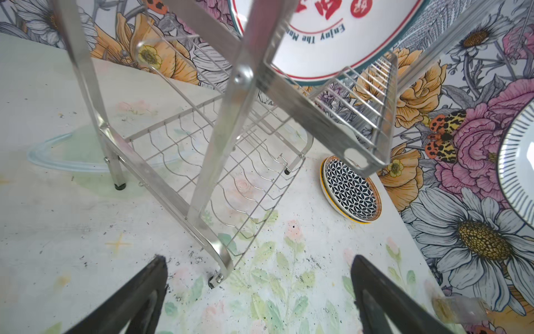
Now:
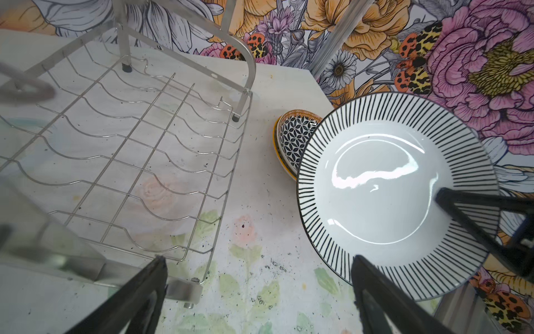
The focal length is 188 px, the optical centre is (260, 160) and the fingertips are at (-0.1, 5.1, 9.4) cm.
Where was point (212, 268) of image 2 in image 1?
[273, 246]
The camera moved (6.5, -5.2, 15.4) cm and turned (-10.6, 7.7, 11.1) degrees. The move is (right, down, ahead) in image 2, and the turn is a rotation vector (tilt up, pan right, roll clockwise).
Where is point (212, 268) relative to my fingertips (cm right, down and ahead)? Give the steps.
Same point in image 1: (273, 246)
Lens distortion: small
Corrected for the turn = (273, 246) rotated by (10.6, -7.7, -11.1) degrees = (260, 205)
Parallax in y = 205 - 268 = -63 px
Pixels from centre = 205 - 160 = 45 px
Depth = (focal length * move down - pixels from centre * move ahead) / parallax = (188 * (-5.2) - 45 * 15.4) / (-63) = (-977.6 - 693) / (-63) = -1670.6 / (-63) = 26.5 cm
Right of the camera: about -6.7 cm
Down from the camera: about 14.2 cm
From the fingertips = (right, down, depth) - fingertips = (-6.7, 14.2, 26.5) - (-0.1, 5.1, 9.4) = (-6.6, 9.1, 17.1) cm
Between the fingers? no
